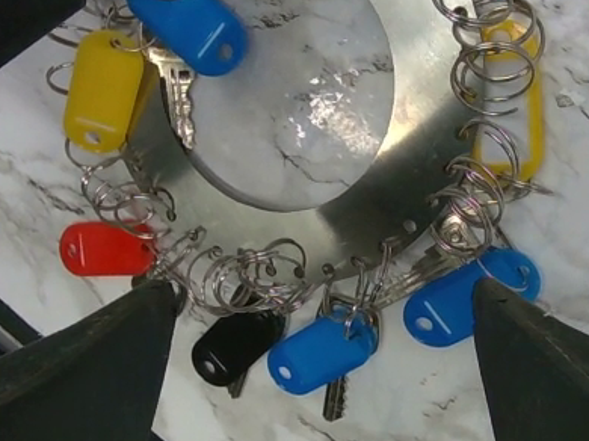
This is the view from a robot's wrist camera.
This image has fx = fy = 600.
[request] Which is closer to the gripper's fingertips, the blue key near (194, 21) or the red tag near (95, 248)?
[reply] the blue key
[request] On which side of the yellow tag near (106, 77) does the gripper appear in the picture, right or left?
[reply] right
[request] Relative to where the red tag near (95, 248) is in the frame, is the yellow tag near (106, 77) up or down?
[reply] up
